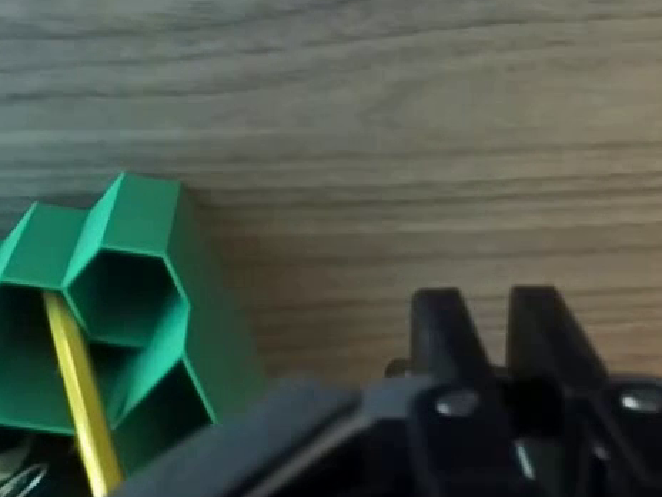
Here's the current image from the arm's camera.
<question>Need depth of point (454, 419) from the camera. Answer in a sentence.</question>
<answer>Seen from the camera, point (454, 419) lies at a depth of 12.6 centimeters.</answer>
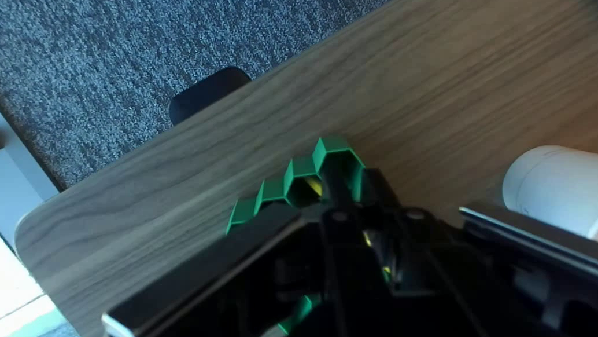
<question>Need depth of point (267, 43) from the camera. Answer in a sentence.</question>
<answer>Seen from the camera, point (267, 43) lies at a depth of 97.0 centimeters.</answer>
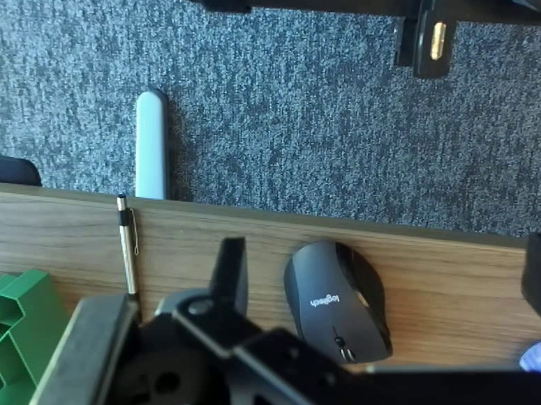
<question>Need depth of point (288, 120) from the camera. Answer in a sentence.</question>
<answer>Seen from the camera, point (288, 120) lies at a depth of 108.1 centimeters.</answer>
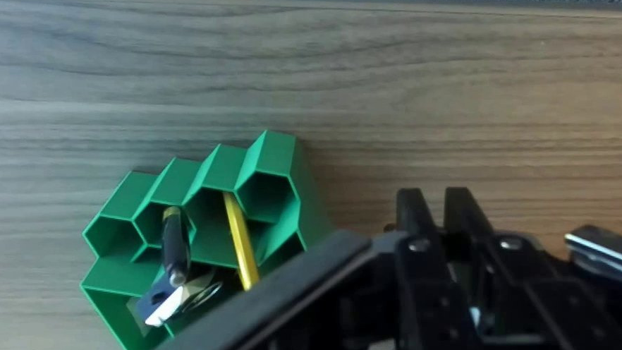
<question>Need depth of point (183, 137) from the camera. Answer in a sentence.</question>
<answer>Seen from the camera, point (183, 137) lies at a depth of 25.7 centimeters.</answer>
